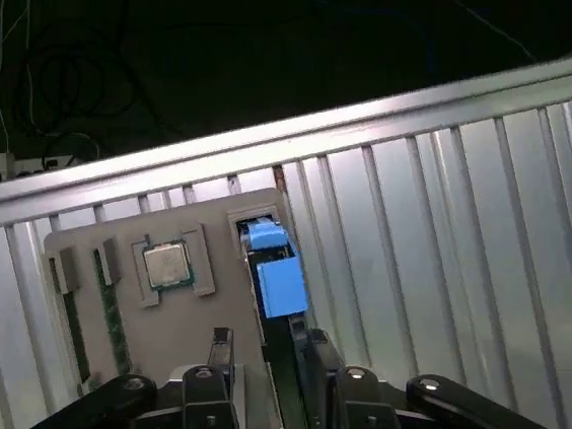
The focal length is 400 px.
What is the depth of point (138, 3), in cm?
117.0
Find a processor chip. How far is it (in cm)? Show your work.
Location: (167, 262)
Opposite edges: (163, 245), (172, 286)
Span in pixels = √((172 - 163)² + (286 - 245)²) = 42 px
Real span ≈ 3.5 cm
Depth = focal length · real span / span in pixels = 400 · 3.5 / 42 = 33.3 cm
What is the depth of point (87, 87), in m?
1.176
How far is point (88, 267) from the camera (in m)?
0.336
